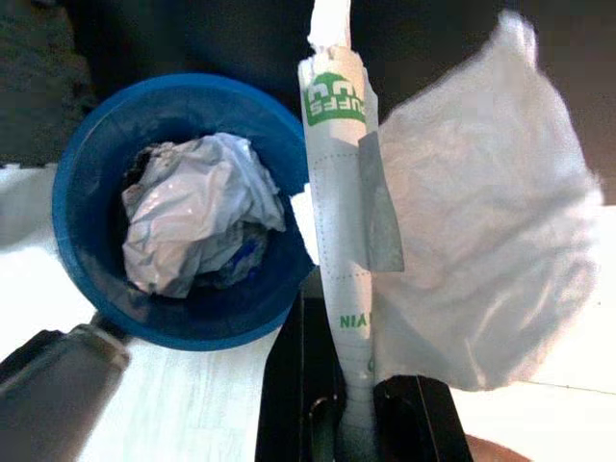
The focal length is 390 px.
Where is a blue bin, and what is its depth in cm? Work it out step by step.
Location: (78, 192)
Edge pixels: (172, 75), (189, 350)
Apparent size = √((189 − 172)² + (350 − 75)²) = 276 px
Real size ≈ 32.3 cm
Depth = focal length × real size / apparent size = 390 × 32.3 / 276 = 45.6 cm
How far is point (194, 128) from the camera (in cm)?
55.9
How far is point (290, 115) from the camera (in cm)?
49.9
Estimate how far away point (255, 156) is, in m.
0.601
